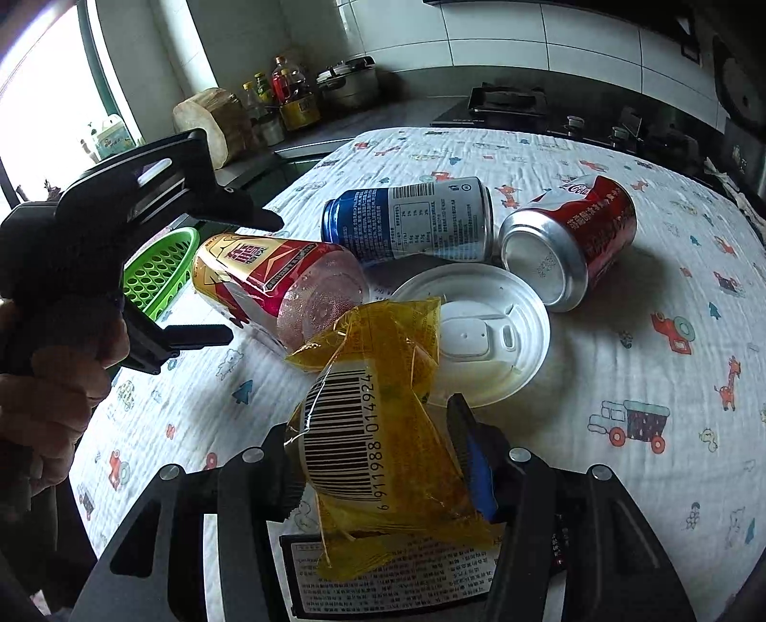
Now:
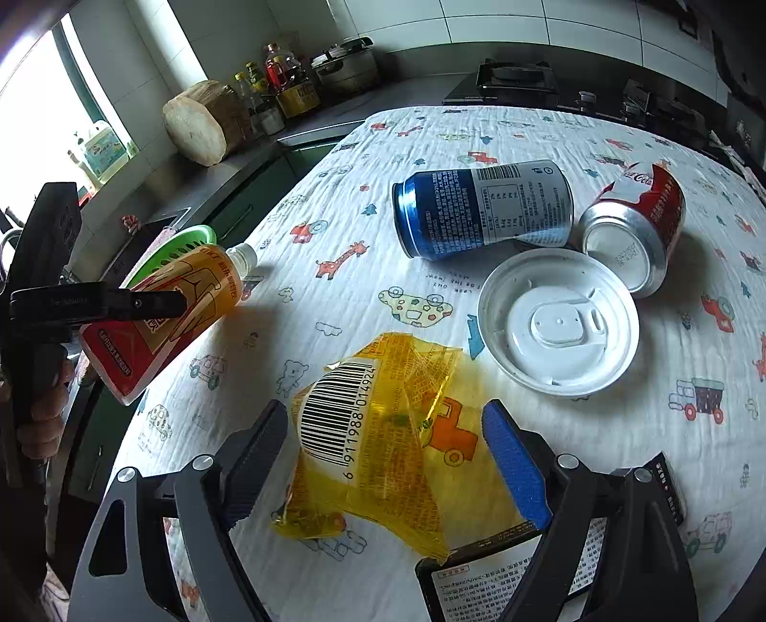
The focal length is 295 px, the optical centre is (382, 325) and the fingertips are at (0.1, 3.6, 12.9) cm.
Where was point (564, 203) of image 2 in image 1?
[477, 219]
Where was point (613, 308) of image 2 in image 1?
[527, 324]
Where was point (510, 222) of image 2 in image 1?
[418, 238]
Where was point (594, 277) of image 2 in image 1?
[512, 293]
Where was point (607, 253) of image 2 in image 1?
[527, 266]
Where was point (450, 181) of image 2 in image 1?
[368, 199]
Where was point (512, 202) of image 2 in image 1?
[422, 218]
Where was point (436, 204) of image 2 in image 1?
[352, 220]
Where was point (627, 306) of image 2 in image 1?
[542, 320]
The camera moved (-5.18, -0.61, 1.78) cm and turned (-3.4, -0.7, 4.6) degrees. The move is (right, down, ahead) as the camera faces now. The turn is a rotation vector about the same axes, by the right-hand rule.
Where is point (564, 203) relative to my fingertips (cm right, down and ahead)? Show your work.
Match in image 1: (477, 219)
Lens distortion: too large to triangulate
Estimated depth ≈ 13.2 cm
Right of the camera ≈ 10.3 cm
Down from the camera ≈ -6.9 cm
Offset = (right, down, depth) − fingertips = (10.3, -6.9, 13.2) − (0.1, 3.6, 12.9) = (10.2, -10.5, 0.3) cm
If I closed now, would that point be between the fingertips? no
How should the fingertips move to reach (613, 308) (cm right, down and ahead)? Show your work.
Match in image 1: (527, 324)
Lens distortion: too large to triangulate
Estimated depth ≈ 13.3 cm
Right of the camera ≈ 13.5 cm
Down from the camera ≈ -1.0 cm
Offset = (right, down, depth) − fingertips = (13.5, -1.0, 13.3) − (0.1, 3.6, 12.9) = (13.4, -4.6, 0.4) cm
If I closed now, would that point be between the fingertips? no
